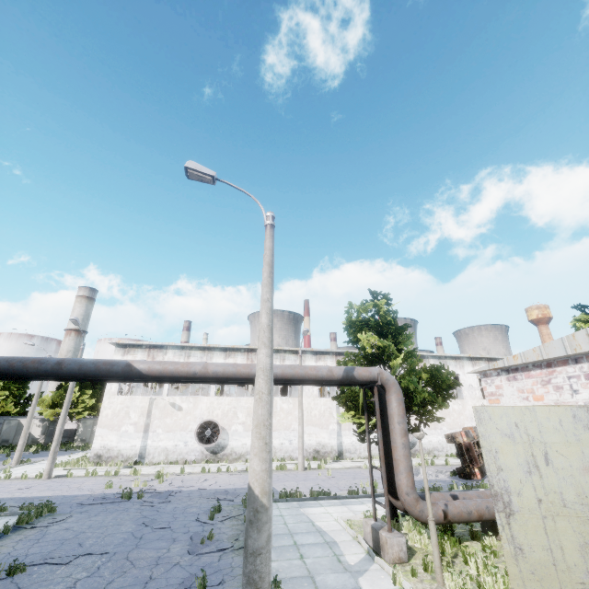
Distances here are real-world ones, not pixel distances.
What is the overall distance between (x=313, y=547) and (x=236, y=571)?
2.63 meters

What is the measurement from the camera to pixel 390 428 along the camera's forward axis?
32.2 ft

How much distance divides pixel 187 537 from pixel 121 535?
2.34 meters

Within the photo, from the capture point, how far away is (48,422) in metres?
39.5

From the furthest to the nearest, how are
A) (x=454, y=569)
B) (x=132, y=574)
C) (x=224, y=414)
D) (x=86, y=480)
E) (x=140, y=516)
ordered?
1. (x=224, y=414)
2. (x=86, y=480)
3. (x=140, y=516)
4. (x=132, y=574)
5. (x=454, y=569)

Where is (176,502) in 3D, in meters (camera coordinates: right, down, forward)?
(-5.63, 9.88, 14.02)

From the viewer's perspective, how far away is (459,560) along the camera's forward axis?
27.5 feet

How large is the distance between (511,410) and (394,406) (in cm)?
463

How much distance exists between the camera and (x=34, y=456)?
29.4 metres

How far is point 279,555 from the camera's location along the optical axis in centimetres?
865

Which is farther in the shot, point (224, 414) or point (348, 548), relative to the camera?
point (224, 414)

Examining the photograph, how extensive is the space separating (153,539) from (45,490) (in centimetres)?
1152

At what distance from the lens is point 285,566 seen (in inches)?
316

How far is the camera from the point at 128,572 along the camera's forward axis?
769cm

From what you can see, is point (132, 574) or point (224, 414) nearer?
point (132, 574)

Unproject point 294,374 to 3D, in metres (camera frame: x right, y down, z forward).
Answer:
(0.02, 2.61, 9.64)

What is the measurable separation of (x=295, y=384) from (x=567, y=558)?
742 cm

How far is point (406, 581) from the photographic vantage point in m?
7.30

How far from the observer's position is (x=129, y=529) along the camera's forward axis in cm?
1061

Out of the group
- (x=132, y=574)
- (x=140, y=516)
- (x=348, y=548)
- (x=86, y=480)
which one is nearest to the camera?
(x=132, y=574)

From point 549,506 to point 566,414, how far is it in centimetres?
161

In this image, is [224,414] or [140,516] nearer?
[140,516]

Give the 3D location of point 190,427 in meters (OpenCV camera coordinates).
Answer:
(-8.98, 11.53, 25.53)
